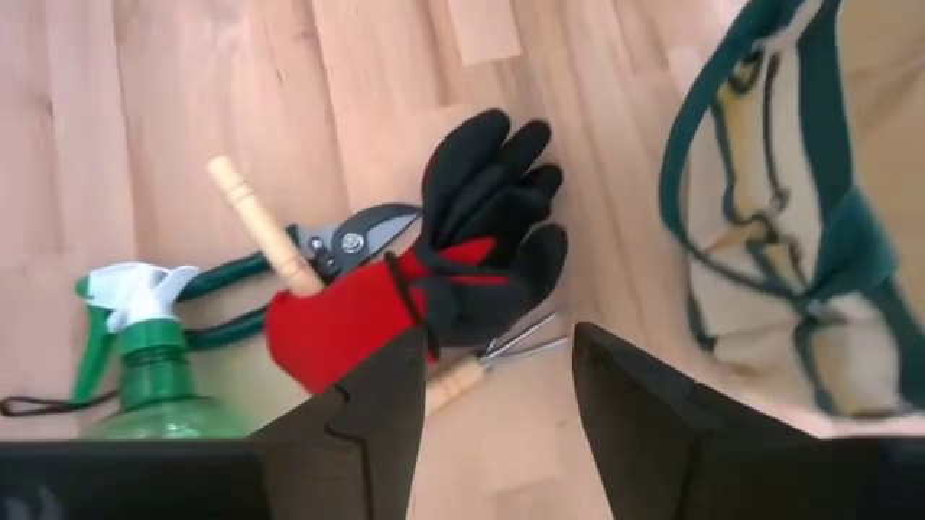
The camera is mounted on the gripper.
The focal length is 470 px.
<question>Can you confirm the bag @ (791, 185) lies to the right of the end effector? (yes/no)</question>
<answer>yes</answer>
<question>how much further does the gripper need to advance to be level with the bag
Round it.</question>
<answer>8 centimeters</answer>
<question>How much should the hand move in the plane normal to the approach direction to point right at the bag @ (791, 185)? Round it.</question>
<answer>12 centimeters to the right, 2 centimeters up</answer>
